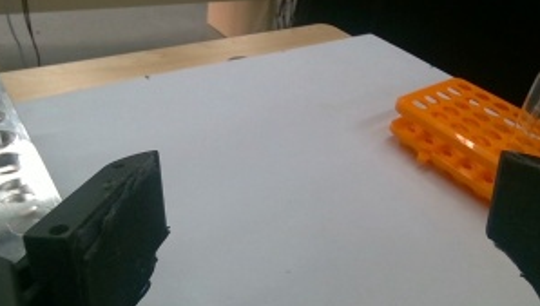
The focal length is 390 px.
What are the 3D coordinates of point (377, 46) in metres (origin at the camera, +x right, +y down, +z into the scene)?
(0.174, -0.171, 0.627)

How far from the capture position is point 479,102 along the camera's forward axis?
1.335 ft

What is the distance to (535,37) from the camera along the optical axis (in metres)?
0.994

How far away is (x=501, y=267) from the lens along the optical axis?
29.1cm

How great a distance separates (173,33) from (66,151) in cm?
205.5

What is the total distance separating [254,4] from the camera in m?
1.966

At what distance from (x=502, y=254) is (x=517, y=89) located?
0.942 metres

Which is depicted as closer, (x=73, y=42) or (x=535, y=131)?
(x=535, y=131)

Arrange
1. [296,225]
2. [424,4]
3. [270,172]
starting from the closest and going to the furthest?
[296,225]
[270,172]
[424,4]

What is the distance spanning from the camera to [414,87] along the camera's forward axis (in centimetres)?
52.2

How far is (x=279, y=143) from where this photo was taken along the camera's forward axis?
379 mm

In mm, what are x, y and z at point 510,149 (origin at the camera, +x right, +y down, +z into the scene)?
(214, -3, 339)

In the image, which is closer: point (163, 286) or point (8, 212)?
point (8, 212)

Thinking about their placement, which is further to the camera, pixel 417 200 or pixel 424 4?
pixel 424 4

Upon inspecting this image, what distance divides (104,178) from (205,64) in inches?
18.37

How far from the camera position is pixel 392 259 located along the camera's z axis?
283mm

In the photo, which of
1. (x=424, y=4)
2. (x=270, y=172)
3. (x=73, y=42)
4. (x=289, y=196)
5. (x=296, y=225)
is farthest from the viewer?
(x=73, y=42)

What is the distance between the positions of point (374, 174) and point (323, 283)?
136 mm

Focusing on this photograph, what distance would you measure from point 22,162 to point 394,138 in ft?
1.100

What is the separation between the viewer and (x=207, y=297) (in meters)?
0.239

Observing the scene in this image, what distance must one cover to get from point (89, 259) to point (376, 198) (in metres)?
0.296

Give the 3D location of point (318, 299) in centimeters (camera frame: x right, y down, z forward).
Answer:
(3.1, 9.5, 24.9)

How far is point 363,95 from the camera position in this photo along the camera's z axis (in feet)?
1.593
